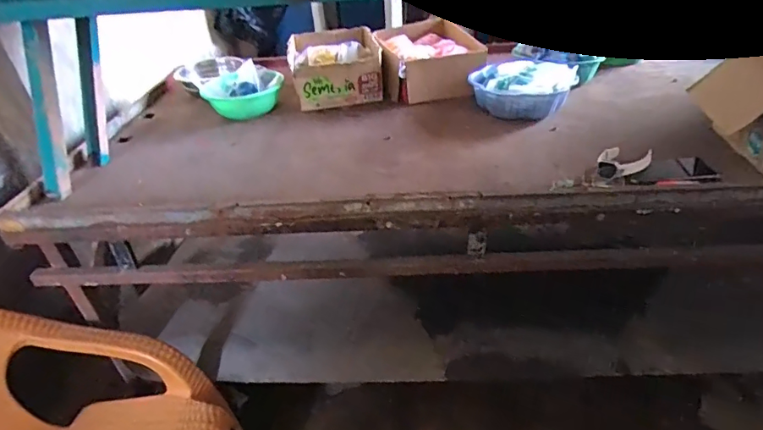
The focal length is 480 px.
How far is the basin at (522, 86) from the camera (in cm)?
127.4
